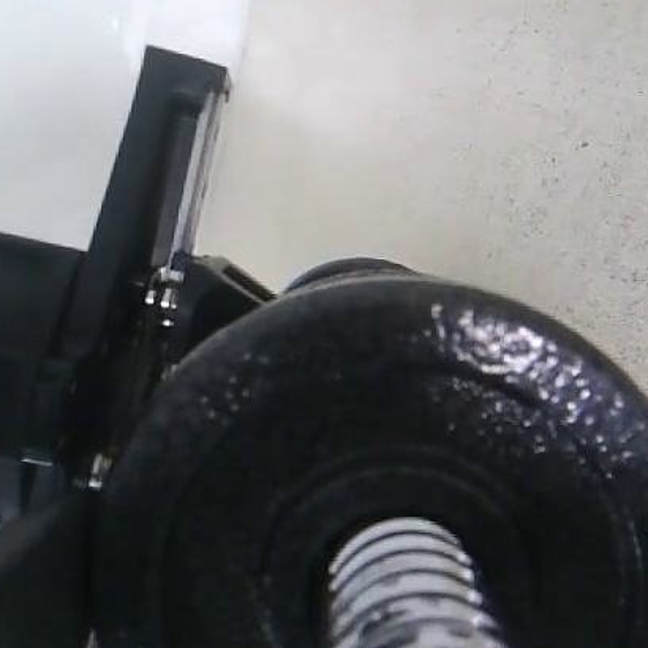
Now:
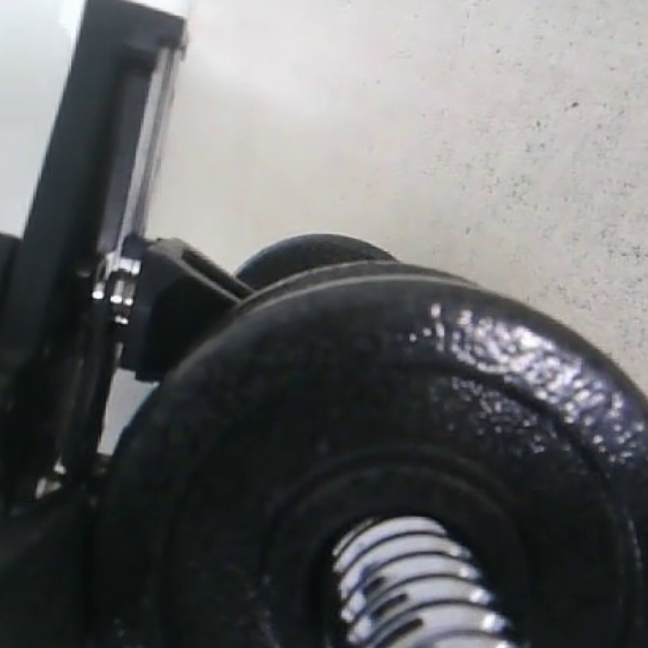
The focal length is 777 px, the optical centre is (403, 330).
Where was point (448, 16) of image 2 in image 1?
[476, 60]
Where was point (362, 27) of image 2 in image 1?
[401, 67]
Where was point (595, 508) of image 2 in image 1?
moved
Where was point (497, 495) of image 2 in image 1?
moved
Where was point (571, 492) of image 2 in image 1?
moved
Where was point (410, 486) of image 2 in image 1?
moved
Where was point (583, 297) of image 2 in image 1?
[589, 318]
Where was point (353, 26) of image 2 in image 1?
[392, 65]
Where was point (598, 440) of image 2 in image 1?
moved
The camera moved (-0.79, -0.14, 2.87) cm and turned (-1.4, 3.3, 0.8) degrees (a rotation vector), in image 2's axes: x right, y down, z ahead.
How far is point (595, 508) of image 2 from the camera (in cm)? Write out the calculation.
In image 1: it moved, so can't triangulate
Estimated depth ≈ 11.0 cm
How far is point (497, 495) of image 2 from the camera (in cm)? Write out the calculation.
In image 1: it moved, so can't triangulate
Estimated depth ≈ 10.9 cm
